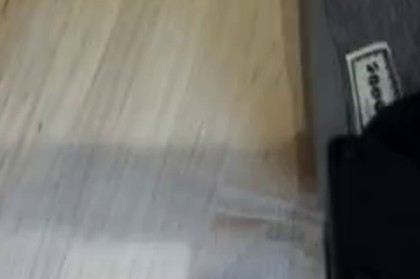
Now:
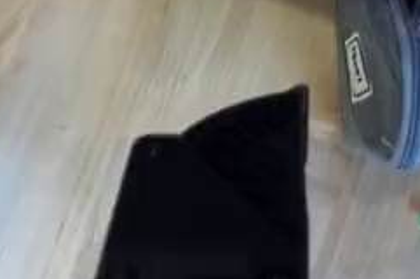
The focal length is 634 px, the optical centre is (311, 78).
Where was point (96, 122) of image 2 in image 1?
out of view
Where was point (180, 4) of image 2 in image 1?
[31, 1]
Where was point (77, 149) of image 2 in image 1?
out of view
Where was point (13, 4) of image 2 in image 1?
out of view
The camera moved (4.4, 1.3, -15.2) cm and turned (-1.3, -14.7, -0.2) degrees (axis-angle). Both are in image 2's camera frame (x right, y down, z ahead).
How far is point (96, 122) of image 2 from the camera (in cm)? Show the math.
In image 1: out of view, so can't triangulate
Estimated depth ≈ 40.6 cm
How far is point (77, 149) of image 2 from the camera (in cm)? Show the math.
In image 1: out of view, so can't triangulate
Estimated depth ≈ 40.4 cm
